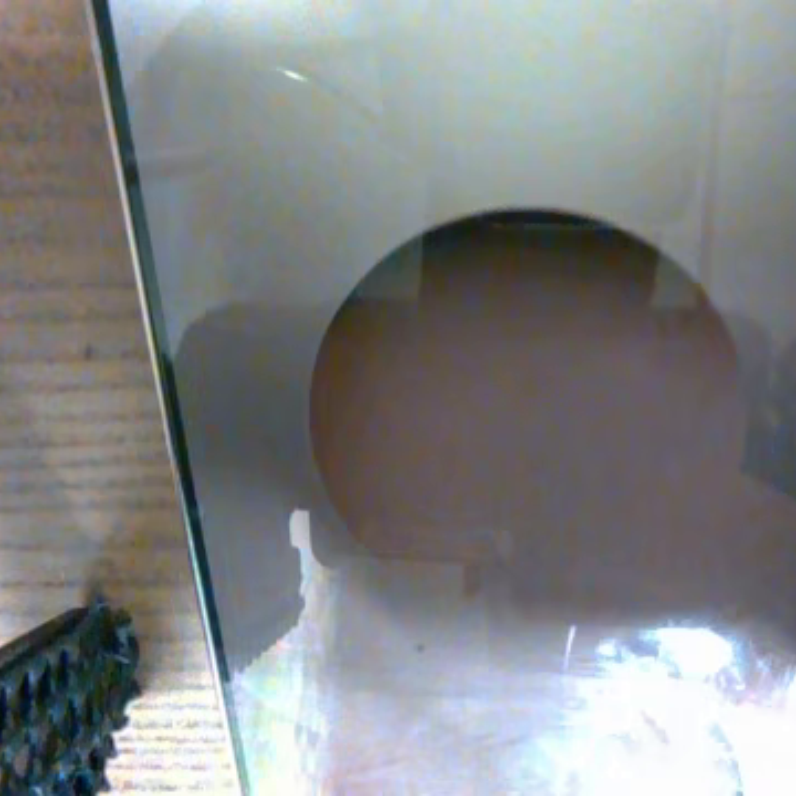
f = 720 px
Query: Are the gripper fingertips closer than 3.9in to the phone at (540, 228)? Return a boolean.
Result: True
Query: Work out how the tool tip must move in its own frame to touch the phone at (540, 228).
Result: Right: 0.2in / up: 2.2in / forward: 0.3in
